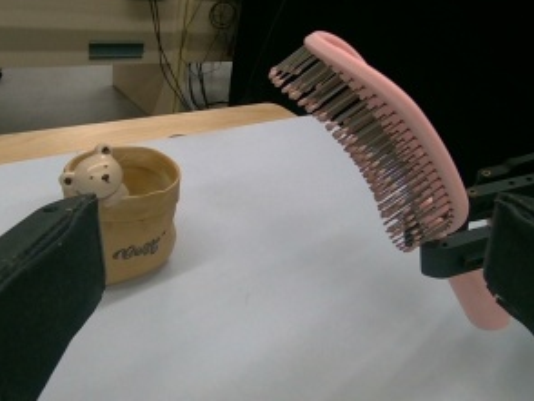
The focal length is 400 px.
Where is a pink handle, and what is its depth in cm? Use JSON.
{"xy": [485, 314], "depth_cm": 24.9}
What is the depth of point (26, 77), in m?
1.983
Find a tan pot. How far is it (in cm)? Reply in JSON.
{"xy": [138, 220], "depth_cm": 26.1}
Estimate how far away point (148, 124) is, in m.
0.551
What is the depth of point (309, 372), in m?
0.261
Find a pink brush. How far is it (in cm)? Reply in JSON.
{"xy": [371, 115], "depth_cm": 15.3}
